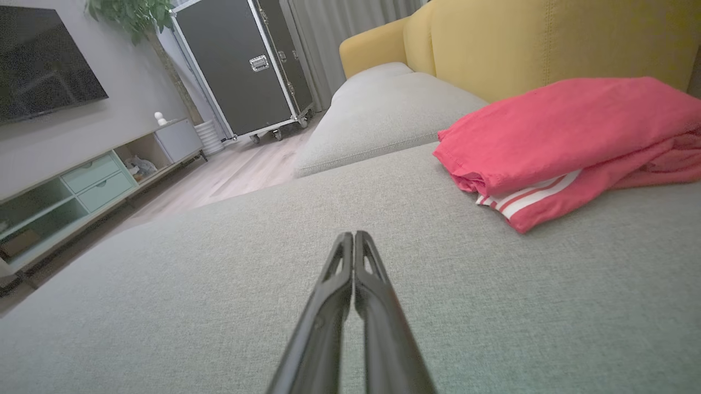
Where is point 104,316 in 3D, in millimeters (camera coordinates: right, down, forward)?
(-276, 108, 291)

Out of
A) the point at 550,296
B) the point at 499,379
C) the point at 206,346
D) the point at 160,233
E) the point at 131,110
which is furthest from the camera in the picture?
the point at 131,110

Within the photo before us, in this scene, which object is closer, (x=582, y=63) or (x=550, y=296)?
(x=550, y=296)

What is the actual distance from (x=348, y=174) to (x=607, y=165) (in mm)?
302

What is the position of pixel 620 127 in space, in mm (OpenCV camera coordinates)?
(229, -78, 220)

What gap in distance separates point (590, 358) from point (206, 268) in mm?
335

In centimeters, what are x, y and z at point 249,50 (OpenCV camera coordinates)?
(-88.0, -146.4, 229.9)

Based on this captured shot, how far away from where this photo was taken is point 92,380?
0.22 metres

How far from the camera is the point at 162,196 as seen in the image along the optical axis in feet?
7.44

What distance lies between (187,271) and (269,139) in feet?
9.36

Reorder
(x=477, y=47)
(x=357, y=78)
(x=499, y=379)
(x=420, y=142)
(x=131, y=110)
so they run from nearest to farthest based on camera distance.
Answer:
(x=499, y=379)
(x=420, y=142)
(x=477, y=47)
(x=357, y=78)
(x=131, y=110)

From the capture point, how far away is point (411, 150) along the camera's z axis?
0.45 m

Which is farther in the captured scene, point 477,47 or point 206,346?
point 477,47

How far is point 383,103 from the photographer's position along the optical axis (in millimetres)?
893

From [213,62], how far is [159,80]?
3.538 ft

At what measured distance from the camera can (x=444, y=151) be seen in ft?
1.05

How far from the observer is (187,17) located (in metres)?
2.18

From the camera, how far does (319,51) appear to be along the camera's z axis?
321.9 cm

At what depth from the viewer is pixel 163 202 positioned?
2120mm

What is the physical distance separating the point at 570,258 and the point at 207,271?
0.34 metres

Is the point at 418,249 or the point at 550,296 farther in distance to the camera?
the point at 418,249

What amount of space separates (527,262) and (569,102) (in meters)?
0.18

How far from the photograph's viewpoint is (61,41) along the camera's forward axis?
6.336ft
